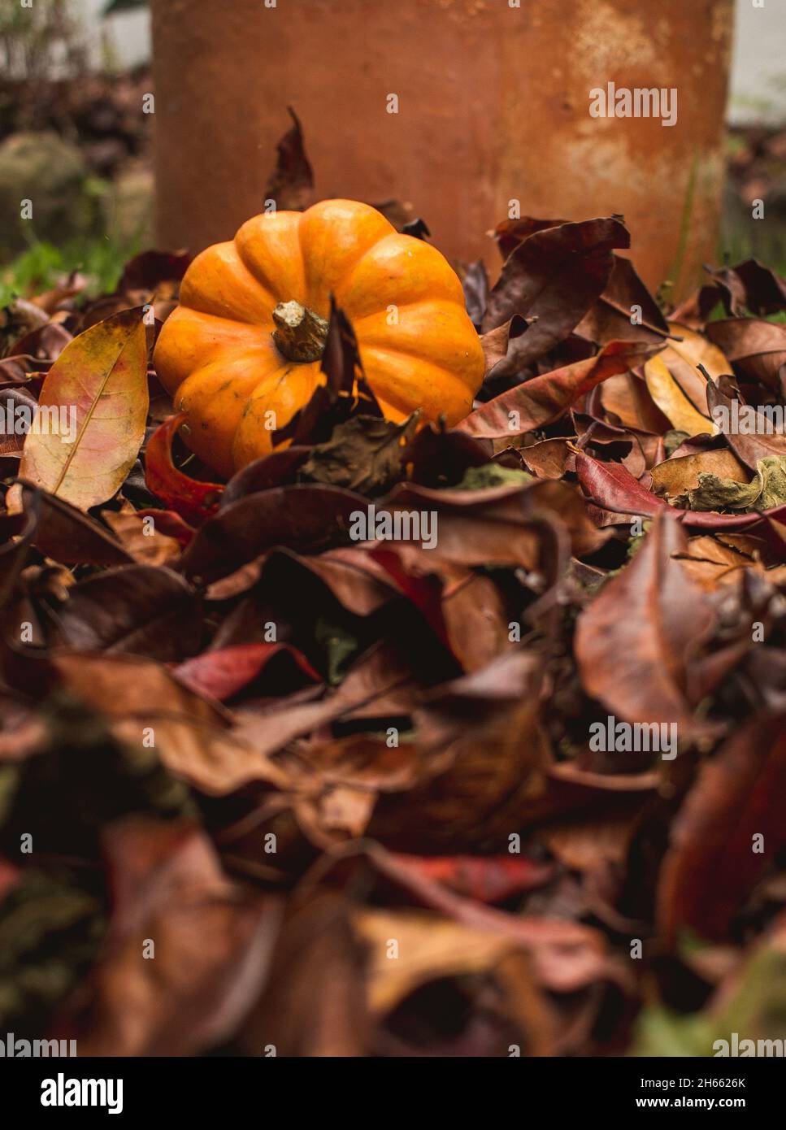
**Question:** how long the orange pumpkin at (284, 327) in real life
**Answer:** 9.8cm

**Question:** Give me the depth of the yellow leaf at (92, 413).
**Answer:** 47.8cm

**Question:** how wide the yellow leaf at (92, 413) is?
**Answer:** 3.2cm

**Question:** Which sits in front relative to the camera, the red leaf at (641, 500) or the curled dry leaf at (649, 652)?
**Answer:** the curled dry leaf

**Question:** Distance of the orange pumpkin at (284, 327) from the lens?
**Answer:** 49.4cm

